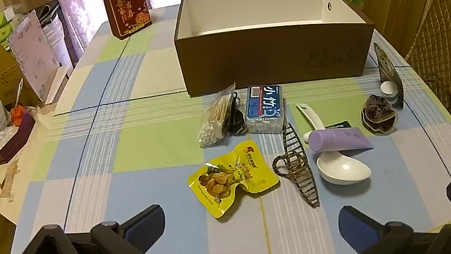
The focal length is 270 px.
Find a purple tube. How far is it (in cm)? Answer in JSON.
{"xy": [329, 139], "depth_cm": 32.8}
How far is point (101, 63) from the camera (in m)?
0.569
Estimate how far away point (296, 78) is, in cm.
47.2
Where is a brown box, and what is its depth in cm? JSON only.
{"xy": [267, 32], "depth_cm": 38.9}
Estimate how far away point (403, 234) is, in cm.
7.9
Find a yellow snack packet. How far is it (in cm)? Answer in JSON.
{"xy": [214, 182], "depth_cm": 33.2}
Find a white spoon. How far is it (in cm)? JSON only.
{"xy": [339, 169], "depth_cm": 33.9}
